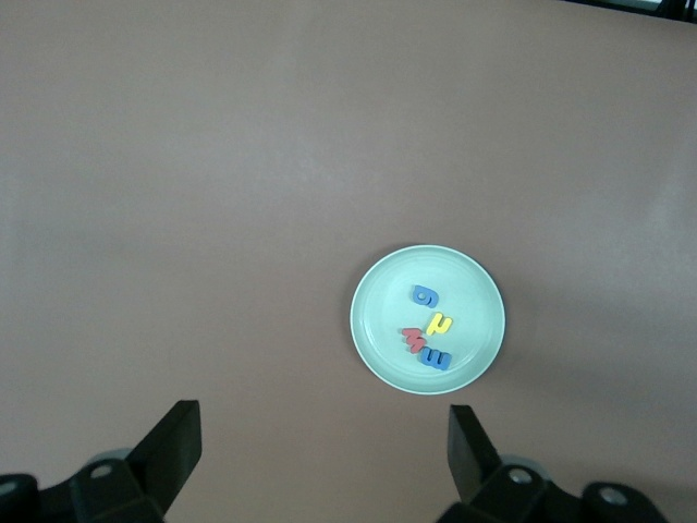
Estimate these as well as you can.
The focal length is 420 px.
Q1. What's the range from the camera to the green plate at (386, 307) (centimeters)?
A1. 57.8 cm or so.

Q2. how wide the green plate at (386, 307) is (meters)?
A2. Roughly 0.200 m.

